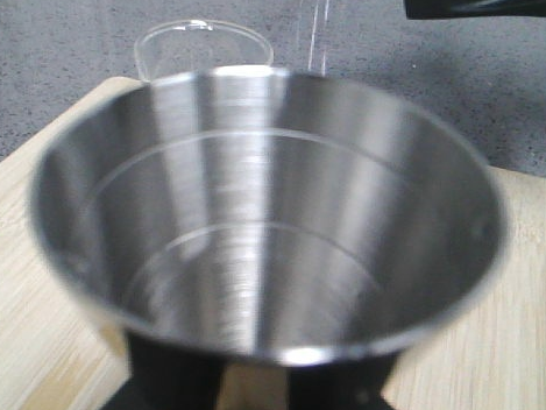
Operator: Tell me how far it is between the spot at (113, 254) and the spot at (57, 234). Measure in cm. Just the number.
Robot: 2.0
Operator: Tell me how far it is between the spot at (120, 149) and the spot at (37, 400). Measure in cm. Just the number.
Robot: 10.4
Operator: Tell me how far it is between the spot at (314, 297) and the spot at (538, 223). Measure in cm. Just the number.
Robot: 15.9
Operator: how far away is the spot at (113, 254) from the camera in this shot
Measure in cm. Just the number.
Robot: 9.6
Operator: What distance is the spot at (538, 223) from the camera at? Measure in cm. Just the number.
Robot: 24.2
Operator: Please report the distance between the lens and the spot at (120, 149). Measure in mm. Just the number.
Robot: 93
